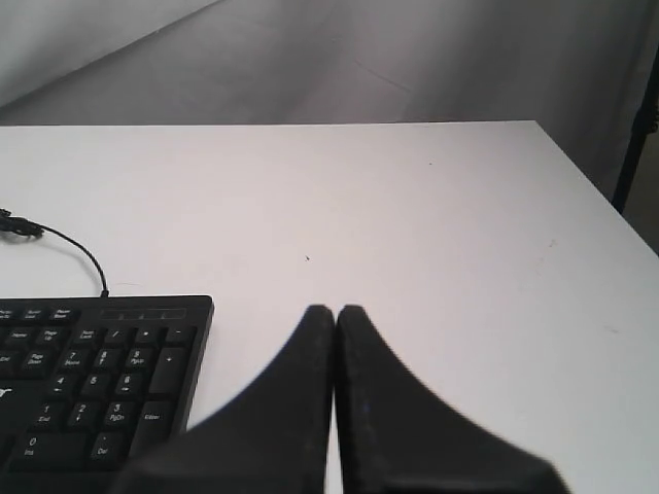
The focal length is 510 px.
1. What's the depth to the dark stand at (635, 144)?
Roughly 96.6 cm from the viewpoint.
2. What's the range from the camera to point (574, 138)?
It's about 95.8 cm away.
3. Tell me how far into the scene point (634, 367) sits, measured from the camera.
About 33.8 cm.
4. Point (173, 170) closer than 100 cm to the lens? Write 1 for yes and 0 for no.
1
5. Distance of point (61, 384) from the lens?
Somewhere near 29.8 cm.
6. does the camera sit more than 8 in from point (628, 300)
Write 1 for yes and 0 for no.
1
